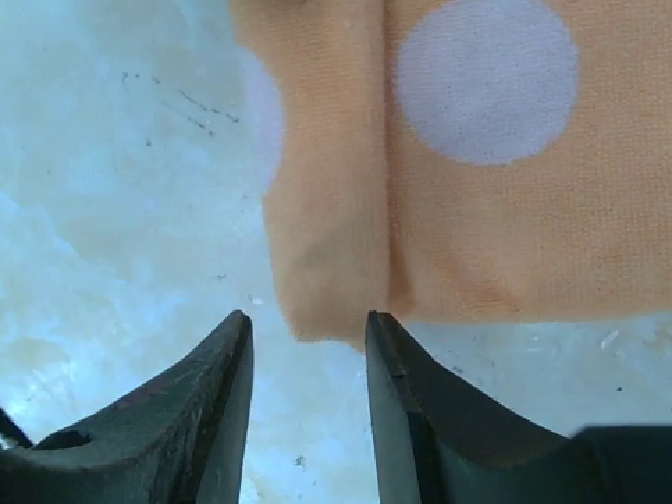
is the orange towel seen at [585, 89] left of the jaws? nope
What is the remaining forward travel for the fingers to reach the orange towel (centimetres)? 4.3
